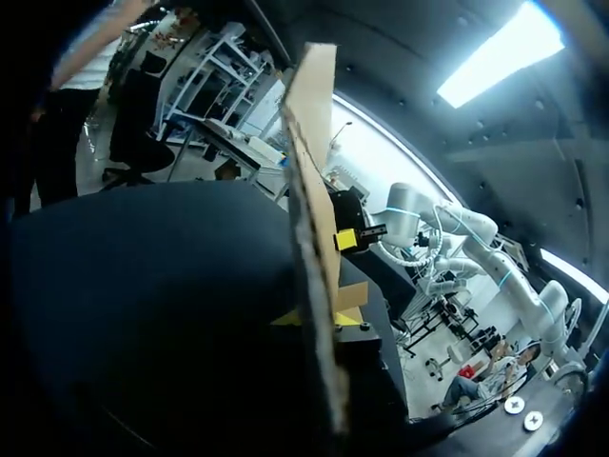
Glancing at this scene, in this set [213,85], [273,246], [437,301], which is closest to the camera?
[273,246]

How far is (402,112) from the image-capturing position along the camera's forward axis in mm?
3420

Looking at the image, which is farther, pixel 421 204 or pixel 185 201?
pixel 421 204

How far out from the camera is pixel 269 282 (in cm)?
36.4

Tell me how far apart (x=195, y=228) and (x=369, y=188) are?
4.513 meters

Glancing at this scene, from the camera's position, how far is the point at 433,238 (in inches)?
51.76

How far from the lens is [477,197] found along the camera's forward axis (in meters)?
3.574

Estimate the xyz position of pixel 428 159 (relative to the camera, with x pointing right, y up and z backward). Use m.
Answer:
(2.513, 1.657, -3.634)

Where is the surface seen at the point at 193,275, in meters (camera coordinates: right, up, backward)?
(-0.175, -0.059, -0.251)

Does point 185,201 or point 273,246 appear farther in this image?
point 273,246

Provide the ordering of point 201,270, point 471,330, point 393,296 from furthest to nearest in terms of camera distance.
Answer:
point 471,330, point 393,296, point 201,270

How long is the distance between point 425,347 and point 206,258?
3234mm

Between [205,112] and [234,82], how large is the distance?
2.792 ft

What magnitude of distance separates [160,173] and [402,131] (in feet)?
14.132

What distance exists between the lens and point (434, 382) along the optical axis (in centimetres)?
164.0

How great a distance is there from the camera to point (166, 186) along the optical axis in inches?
14.01

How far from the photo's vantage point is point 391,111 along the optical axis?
136.46 inches

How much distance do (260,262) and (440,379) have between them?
2853 millimetres

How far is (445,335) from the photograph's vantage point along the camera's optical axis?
134.34 inches

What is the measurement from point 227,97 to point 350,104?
2528mm

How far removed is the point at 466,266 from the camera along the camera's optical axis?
114.7cm

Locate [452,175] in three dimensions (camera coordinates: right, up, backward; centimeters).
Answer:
(314.6, 135.2, -360.3)

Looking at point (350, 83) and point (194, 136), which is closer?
point (194, 136)
